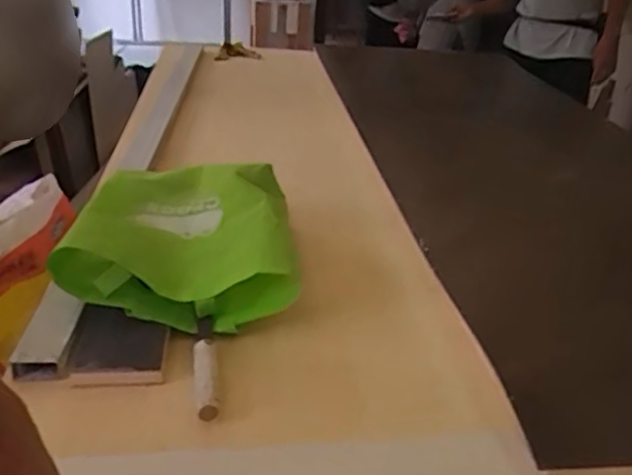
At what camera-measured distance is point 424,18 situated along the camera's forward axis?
2.561 meters

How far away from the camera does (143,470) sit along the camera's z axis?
0.584m

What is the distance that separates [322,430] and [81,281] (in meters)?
0.321

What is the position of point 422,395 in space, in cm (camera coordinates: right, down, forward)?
(11.6, 17.2, 68.8)

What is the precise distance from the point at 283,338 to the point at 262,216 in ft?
0.618

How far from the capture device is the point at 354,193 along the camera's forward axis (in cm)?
143.9

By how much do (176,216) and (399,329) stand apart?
364 millimetres

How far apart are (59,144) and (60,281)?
149.7 centimetres

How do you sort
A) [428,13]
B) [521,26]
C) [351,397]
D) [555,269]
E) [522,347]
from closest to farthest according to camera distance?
[351,397]
[555,269]
[522,347]
[521,26]
[428,13]

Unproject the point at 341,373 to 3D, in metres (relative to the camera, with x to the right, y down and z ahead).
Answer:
(0.029, 0.155, 0.723)

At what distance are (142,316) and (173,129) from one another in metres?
1.608

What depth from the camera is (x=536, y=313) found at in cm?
155.7

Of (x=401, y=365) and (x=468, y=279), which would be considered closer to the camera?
(x=401, y=365)

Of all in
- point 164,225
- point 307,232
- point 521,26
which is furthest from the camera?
point 521,26

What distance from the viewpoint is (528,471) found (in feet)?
1.968

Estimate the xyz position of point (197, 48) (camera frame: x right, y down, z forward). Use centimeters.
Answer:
(-41.6, -66.7, 223.4)

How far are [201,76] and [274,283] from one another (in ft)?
5.235

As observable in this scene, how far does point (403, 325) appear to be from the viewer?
78.4 centimetres

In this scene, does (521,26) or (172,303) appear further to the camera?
(521,26)

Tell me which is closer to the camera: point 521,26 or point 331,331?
point 331,331

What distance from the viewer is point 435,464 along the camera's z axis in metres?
0.615

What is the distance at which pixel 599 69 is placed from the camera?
7.186 feet

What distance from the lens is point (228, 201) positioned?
0.921m
